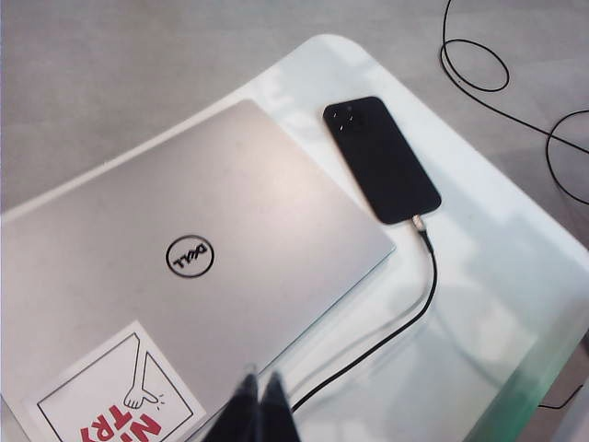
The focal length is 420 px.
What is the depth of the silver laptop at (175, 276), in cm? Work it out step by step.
Physical span: about 22.2 cm
Edges: (119, 166), (232, 387)
Span in the image = sqrt((232 - 119)^2 + (387 - 166)^2) = 248 px
Distance from the camera = focal length * physical span / span in the image = 420 * 22.2 / 248 = 37.6 cm
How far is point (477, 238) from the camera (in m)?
0.457
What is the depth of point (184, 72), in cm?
136.4
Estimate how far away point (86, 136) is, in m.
1.188
